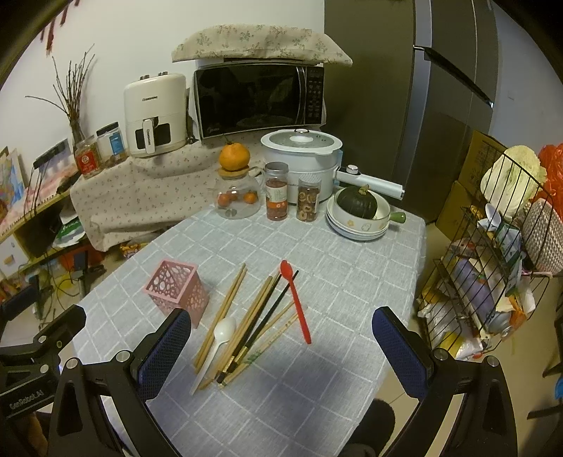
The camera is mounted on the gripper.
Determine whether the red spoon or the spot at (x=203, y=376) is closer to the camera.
When the red spoon and the spot at (x=203, y=376) are compared by distance to the camera, the closer is the spot at (x=203, y=376).
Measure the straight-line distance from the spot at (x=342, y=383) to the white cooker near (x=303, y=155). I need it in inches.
The distance of the spot at (x=342, y=383) from the white cooker near (x=303, y=155) is about 19.7 in.
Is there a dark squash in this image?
Yes.
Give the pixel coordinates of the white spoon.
(x=218, y=341)
